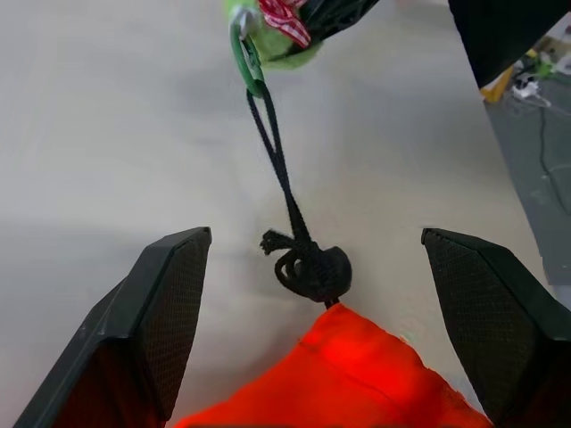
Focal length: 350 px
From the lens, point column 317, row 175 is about 0.16 meters away.
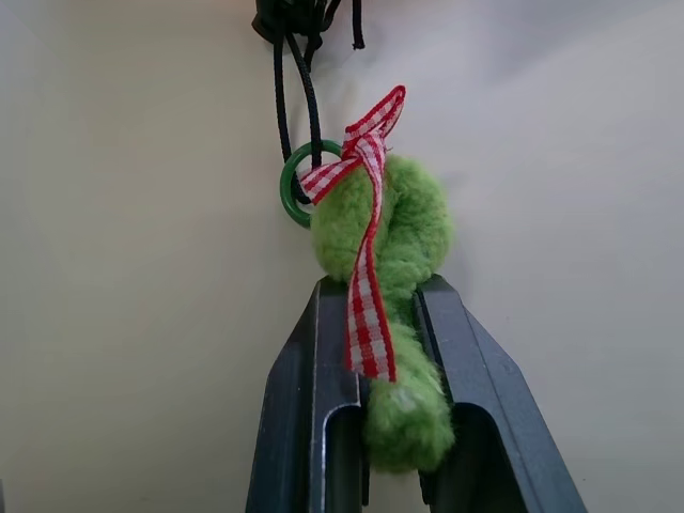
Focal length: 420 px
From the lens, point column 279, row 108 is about 0.12 meters away.
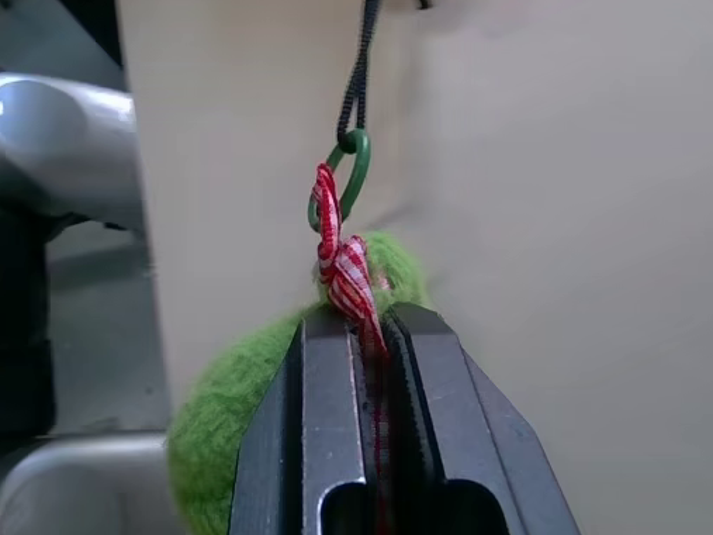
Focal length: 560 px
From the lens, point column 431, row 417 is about 0.07 meters away.
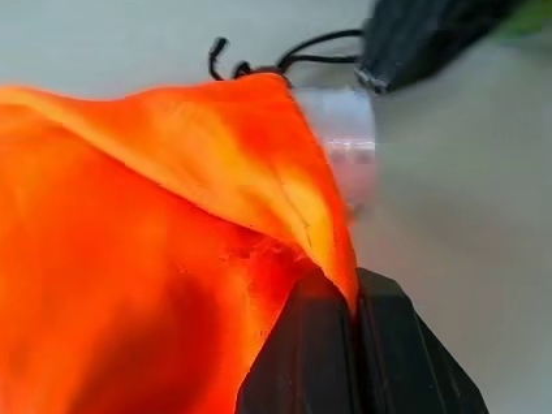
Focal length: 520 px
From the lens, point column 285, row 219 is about 0.09 meters away.
